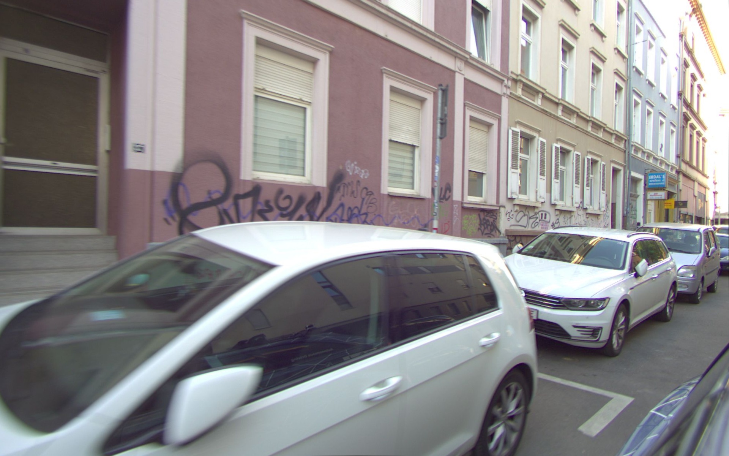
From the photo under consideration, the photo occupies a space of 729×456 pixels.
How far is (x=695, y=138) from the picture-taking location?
2684 cm

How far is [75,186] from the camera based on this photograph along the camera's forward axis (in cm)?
512

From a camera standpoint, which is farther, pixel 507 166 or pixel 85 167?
pixel 507 166

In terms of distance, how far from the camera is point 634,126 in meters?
16.5

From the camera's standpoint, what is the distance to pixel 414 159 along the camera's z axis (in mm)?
7990

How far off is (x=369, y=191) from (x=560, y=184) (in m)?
8.73

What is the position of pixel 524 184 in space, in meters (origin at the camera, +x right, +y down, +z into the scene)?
(4.96, -1.14, 11.34)

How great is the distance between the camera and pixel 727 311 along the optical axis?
6984 millimetres

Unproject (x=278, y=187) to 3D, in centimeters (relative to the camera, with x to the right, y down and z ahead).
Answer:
(-121, -51, 563)

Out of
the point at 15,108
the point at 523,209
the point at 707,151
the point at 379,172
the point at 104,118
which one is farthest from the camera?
the point at 707,151

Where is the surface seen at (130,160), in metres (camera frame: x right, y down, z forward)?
(-2.68, -0.71, 4.42)

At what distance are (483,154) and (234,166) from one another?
6576 millimetres

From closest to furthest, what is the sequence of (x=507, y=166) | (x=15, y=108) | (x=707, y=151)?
(x=15, y=108) → (x=507, y=166) → (x=707, y=151)

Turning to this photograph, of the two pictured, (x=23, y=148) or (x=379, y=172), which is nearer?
(x=23, y=148)

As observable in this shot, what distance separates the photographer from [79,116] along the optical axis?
515 cm

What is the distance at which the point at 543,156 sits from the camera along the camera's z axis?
1117 centimetres

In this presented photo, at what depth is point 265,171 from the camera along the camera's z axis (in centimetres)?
570

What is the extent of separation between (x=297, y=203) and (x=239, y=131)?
1.31m

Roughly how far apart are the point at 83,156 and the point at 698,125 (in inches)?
1405

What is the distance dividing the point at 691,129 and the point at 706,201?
7.14 meters

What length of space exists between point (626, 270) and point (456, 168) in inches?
161

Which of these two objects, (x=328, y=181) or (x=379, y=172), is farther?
(x=379, y=172)

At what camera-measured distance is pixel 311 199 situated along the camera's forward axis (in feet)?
19.7
